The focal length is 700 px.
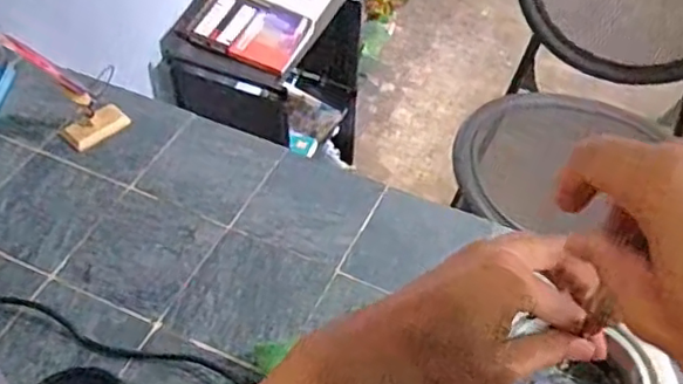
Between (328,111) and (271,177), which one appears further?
(328,111)

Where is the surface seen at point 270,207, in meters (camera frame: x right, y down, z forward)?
(-0.091, 0.021, 0.903)

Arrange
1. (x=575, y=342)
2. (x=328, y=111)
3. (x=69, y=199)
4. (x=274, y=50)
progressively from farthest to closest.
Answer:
(x=328, y=111) > (x=274, y=50) > (x=69, y=199) > (x=575, y=342)

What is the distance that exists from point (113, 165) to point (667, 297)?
0.848 meters

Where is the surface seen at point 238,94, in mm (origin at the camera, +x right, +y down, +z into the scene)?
(-217, -206, 1510)

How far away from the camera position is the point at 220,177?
940 millimetres

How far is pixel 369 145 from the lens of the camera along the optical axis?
2.325 meters

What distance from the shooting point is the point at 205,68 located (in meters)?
1.511

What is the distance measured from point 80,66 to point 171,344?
80.6cm

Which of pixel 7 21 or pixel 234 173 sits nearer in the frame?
pixel 234 173

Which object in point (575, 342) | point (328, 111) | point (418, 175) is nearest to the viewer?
point (575, 342)

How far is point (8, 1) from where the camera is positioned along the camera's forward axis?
1260 mm

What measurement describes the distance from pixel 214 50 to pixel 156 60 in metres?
0.140

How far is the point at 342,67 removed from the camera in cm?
179.5

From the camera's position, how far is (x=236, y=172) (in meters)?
0.946

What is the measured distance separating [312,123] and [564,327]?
1.525 m

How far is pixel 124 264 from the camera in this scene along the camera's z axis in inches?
33.68

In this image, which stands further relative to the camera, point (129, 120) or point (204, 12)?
point (204, 12)

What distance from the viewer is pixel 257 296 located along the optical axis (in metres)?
0.812

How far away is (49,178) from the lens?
37.40 inches

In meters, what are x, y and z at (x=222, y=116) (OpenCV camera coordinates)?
(-0.251, -0.158, 1.506)

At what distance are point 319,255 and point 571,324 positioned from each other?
501 millimetres

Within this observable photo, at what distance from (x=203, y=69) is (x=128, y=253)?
28.52 inches
